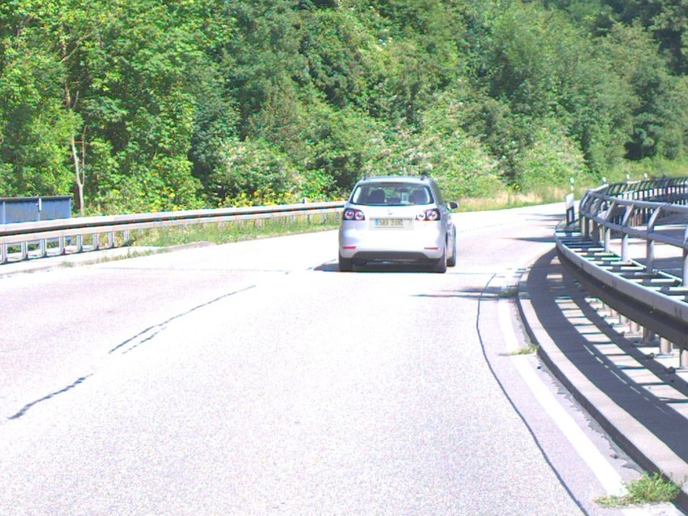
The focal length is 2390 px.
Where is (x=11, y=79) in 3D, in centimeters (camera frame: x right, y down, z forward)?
(-627, -335, 4499)

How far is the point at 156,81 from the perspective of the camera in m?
59.9

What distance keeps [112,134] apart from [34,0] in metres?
12.5

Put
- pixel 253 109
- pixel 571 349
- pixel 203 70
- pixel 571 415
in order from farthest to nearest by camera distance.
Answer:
pixel 253 109 → pixel 203 70 → pixel 571 349 → pixel 571 415

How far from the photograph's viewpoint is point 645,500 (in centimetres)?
1117

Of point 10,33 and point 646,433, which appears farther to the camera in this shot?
point 10,33

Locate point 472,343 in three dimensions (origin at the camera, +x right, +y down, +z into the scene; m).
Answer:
(1.13, 0.75, 21.17)

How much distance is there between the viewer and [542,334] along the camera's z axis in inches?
878

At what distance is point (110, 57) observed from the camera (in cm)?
5703

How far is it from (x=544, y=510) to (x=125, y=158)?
46.9 metres

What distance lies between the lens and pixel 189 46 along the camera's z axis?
6158 centimetres

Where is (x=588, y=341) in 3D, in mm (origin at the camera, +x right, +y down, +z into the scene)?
(2042, 694, 20069)

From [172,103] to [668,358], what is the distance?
4237 cm

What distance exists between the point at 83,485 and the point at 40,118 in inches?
1404

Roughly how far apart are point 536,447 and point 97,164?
43947 millimetres

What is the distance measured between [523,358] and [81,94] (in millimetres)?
32934

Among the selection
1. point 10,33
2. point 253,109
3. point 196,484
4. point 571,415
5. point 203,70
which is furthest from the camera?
point 253,109

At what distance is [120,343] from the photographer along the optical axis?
20.6 metres

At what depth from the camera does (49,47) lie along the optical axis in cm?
4895

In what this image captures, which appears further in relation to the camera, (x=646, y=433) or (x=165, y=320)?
(x=165, y=320)

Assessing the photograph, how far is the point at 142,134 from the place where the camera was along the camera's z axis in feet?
193

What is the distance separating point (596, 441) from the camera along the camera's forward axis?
44.4 ft

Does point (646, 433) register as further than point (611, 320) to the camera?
No
